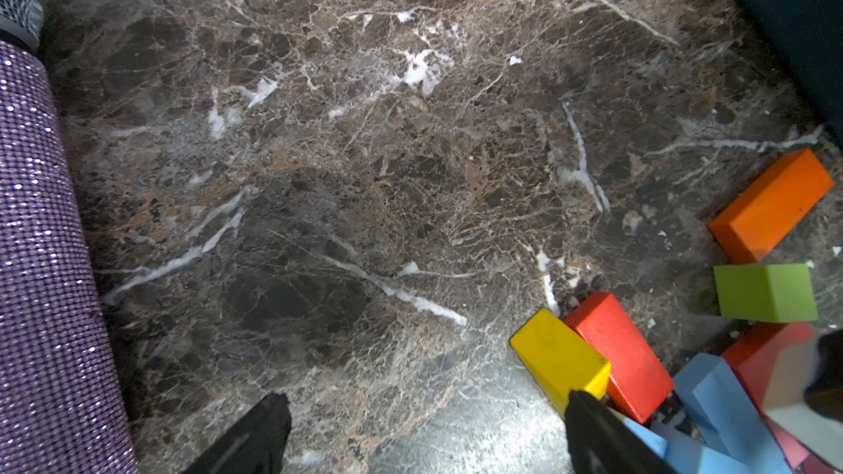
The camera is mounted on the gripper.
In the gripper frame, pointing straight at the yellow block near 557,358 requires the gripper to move down.
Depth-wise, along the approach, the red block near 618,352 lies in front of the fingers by 6.1 centimetres.
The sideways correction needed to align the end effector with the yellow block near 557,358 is 6.9 centimetres to the right.
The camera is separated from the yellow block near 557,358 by 16.2 centimetres.
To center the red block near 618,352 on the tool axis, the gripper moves 10.6 centimetres to the right and 4.6 centimetres down.
